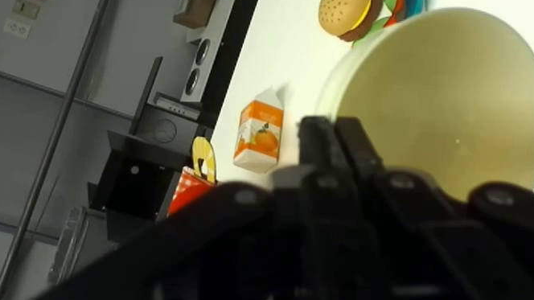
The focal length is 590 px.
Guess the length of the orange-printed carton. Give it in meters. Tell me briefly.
I'd put the orange-printed carton at 0.098 meters.
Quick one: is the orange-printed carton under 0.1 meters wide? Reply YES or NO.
YES.
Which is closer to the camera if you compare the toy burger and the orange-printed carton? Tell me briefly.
The toy burger is closer to the camera.
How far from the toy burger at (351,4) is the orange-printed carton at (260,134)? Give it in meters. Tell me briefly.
Somewhere around 0.219 meters.
